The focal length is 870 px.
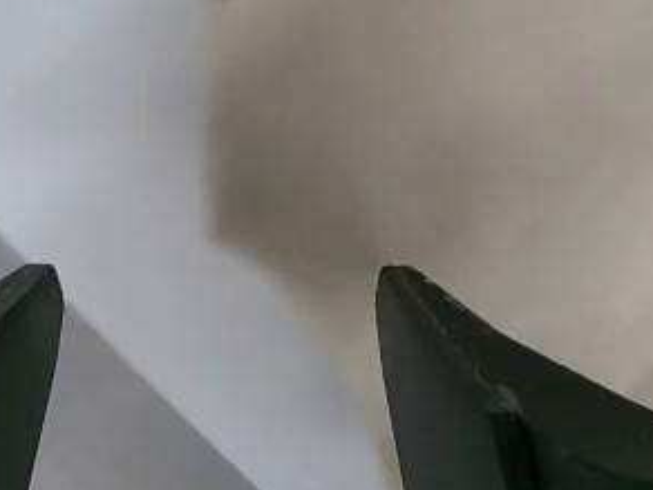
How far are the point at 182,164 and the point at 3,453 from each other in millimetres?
112

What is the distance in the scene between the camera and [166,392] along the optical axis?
11.59 inches

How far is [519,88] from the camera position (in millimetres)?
171

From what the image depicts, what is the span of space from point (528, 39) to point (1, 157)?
0.501 ft

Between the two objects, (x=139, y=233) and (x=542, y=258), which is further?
(x=139, y=233)

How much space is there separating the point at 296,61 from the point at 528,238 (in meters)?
0.06

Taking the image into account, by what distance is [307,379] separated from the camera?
0.26 meters

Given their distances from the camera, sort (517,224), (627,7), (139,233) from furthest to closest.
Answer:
(139,233) > (517,224) > (627,7)

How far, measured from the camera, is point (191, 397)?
0.957 ft

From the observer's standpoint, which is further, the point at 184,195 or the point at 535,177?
the point at 184,195

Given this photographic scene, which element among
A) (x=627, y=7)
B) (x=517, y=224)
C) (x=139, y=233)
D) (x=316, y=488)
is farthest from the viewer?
(x=316, y=488)

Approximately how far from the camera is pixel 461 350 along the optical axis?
0.10 meters

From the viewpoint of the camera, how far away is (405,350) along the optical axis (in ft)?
0.42

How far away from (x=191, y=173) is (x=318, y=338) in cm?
6.1

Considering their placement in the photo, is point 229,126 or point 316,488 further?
point 316,488

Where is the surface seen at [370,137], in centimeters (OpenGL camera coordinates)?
(0.9, 2.3, -18.8)

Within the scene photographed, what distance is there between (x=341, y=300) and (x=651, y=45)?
10.2cm

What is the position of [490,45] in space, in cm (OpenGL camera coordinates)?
(3.1, 3.8, -16.7)

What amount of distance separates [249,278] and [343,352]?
0.03 metres

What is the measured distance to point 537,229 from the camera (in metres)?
0.19

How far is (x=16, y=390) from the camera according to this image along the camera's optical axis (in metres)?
0.12

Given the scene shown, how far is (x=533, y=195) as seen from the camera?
0.614ft

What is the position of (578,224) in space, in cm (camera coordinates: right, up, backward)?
(5.2, 0.5, -18.9)
